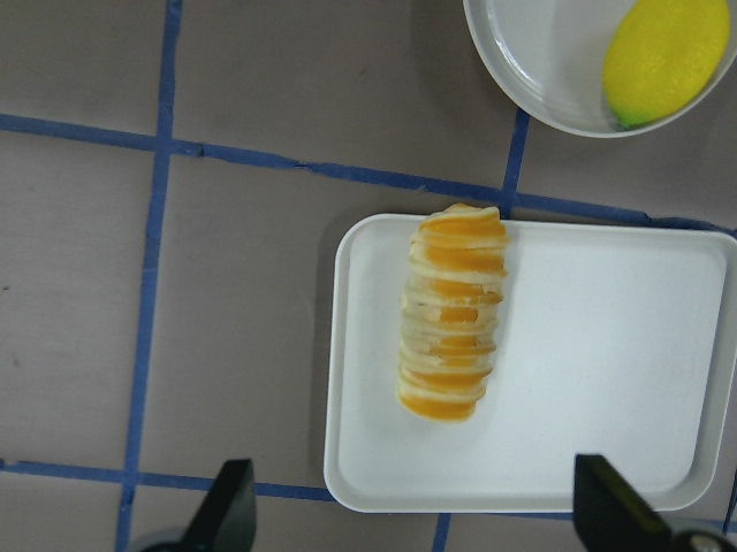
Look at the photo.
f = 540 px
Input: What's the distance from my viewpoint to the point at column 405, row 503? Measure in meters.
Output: Maybe 0.404 m.
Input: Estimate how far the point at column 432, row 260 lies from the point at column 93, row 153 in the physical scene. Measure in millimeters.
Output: The distance is about 230 mm.
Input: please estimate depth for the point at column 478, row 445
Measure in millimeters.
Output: Close to 404 mm.
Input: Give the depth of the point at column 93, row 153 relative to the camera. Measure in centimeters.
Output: Approximately 34.8 cm.
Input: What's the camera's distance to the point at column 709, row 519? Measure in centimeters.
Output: 43.7 cm.
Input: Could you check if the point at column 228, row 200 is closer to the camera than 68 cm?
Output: Yes
